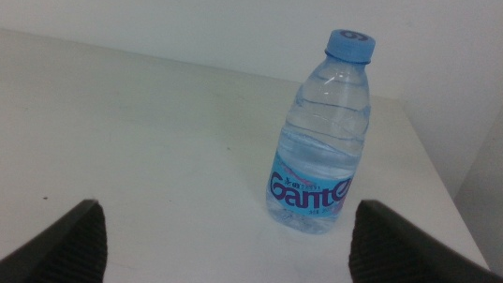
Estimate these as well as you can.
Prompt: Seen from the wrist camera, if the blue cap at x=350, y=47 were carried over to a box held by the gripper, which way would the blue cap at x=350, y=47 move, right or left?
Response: left

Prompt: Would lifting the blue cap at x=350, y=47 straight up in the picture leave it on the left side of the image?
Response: no

